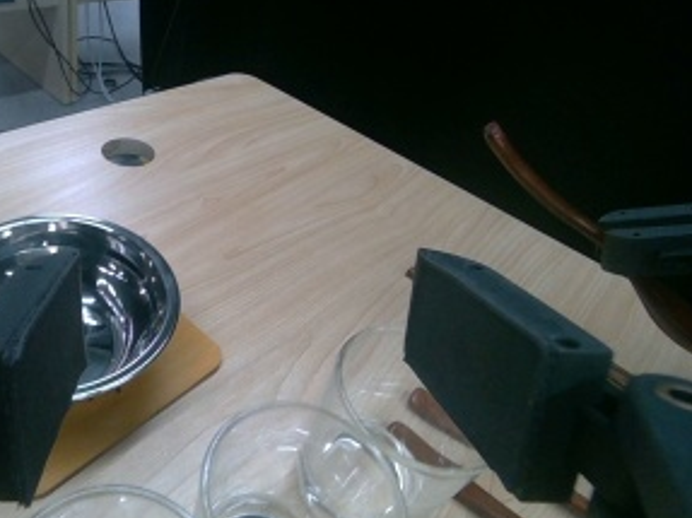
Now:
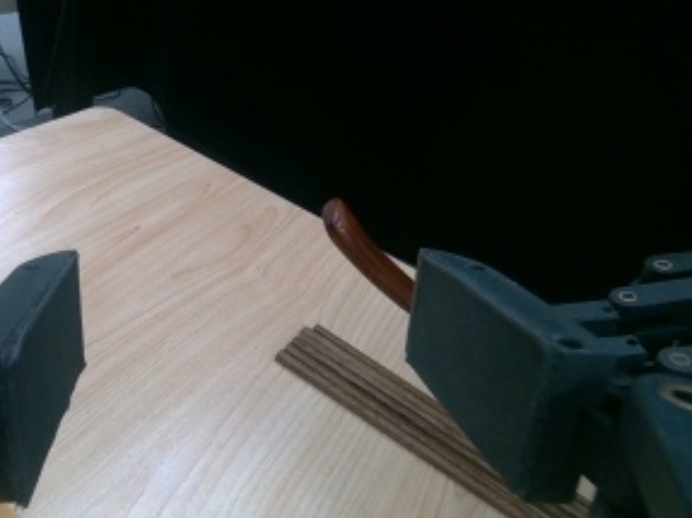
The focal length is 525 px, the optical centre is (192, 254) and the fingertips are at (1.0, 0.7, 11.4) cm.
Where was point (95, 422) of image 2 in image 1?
[265, 299]
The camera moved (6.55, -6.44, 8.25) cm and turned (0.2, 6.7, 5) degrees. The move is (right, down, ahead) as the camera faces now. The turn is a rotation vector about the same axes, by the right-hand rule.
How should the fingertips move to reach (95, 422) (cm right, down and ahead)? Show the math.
In image 1: (265, 299)
Lens distortion: small
With the camera's turn undone = (265, 299) rotated by (-0.2, -6.7, -5) degrees = (207, 297)
Parallax in y = 297 - 422 = -125 px
Pixels from centre = 297 - 254 = 43 px
Depth = (focal length * move down - pixels from centre * move ahead) / parallax = (525 * (-6.44) - 43 * 8.25) / (-125) = (-3381 - 354.75) / (-125) = -3735.75 / (-125) = 29.9 cm
Right of the camera = (x - centre x) * depth / focal length = (95 - 192) * 29.9 / 525 = -5.5 cm
Down from the camera = (y - centre y) * depth / focal length = (422 - 254) * 29.9 / 525 = 9.6 cm
From the fingertips = (right, down, depth) - fingertips = (-5.5, 9.6, 29.9) - (1.0, 0.7, 11.4) = (-6.5, 8.9, 18.5) cm
Between the fingers? no
